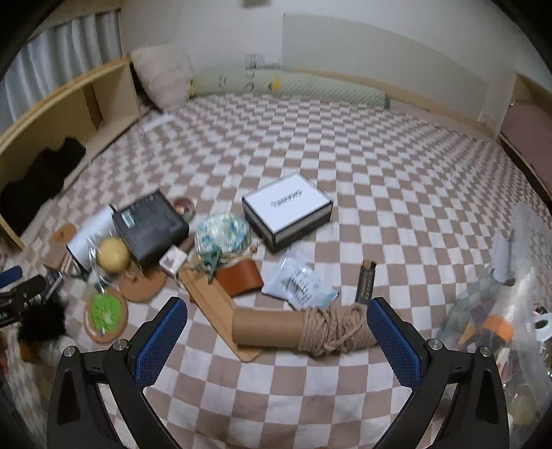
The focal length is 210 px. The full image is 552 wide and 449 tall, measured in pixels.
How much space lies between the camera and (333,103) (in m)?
0.72

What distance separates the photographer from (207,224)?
0.34 meters

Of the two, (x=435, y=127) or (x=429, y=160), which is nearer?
(x=429, y=160)

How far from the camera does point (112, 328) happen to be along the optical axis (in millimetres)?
227

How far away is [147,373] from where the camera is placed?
0.197ft

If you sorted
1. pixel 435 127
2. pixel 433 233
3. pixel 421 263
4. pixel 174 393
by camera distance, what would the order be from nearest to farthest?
pixel 174 393 < pixel 421 263 < pixel 433 233 < pixel 435 127

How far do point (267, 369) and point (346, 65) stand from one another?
111.7 cm

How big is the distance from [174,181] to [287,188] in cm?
26.6

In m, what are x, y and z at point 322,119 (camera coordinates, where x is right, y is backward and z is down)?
(0.151, -0.628, -0.397)

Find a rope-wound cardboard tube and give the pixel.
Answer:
(303,328)

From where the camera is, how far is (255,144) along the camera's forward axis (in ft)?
1.69

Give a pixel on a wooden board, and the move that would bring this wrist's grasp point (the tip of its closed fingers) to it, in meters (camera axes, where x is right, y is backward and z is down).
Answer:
(214, 307), offset (-0.085, -0.134, 0.056)

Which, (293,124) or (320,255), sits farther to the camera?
(293,124)

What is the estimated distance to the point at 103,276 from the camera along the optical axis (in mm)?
271

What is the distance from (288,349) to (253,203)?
0.708 ft

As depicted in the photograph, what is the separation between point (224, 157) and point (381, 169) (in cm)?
38.5

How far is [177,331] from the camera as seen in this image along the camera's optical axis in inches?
3.71

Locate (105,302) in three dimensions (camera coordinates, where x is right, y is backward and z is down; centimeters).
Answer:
(-27.9, -25.0, 10.5)

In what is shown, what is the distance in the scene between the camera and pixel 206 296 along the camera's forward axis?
0.27m
